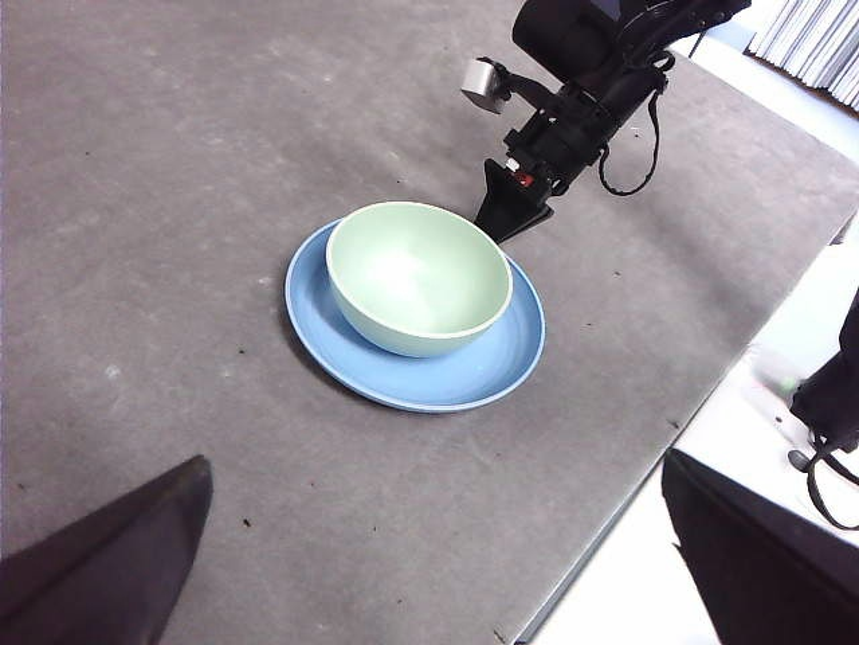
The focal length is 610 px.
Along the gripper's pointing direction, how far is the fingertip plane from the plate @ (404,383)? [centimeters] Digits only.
28.6
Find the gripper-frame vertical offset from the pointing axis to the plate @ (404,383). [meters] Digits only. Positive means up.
-0.121
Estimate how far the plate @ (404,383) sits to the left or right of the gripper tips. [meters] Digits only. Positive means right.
-0.026
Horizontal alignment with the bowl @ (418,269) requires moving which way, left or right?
left
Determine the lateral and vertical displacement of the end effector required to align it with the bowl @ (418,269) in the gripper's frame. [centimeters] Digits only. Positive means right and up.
[-1.9, -6.2]
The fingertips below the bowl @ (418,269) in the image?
yes
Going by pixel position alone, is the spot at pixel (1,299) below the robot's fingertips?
no
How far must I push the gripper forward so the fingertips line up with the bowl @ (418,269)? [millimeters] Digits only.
378
